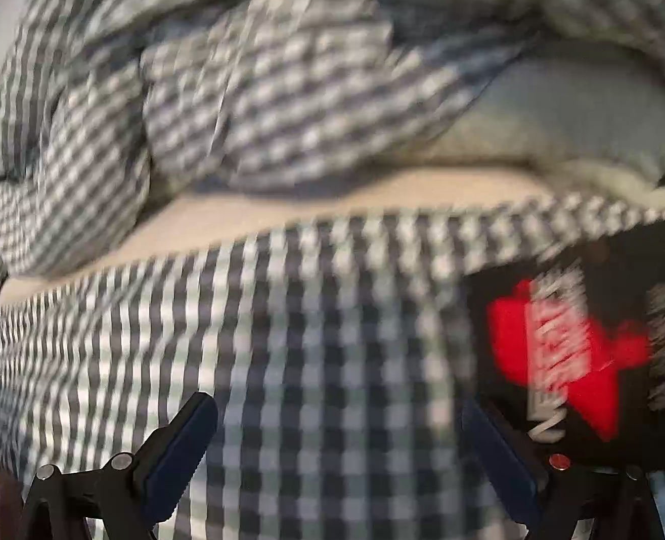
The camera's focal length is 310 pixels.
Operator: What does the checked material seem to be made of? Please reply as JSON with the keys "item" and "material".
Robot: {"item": "checked material", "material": "woven fabric"}
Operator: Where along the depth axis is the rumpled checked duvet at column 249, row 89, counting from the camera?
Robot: 15.3 cm
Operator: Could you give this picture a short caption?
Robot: A robot gripper reaches over rumpled checked bedding beside a black item with a red design.
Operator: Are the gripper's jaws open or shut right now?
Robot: Open
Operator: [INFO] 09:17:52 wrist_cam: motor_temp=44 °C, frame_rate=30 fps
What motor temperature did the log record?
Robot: 44 °C
